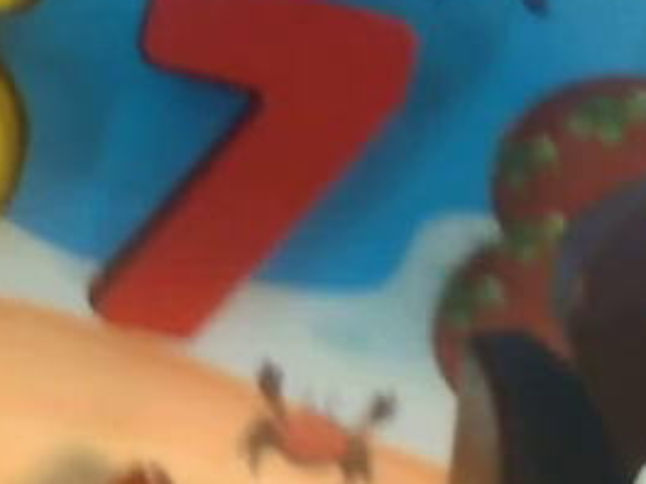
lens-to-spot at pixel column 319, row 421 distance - 160mm
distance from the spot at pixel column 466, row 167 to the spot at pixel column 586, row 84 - 15mm
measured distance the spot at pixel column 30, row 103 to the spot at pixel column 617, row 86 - 60mm
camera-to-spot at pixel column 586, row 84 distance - 155mm
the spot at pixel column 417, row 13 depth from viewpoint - 152mm
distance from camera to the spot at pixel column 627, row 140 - 156mm
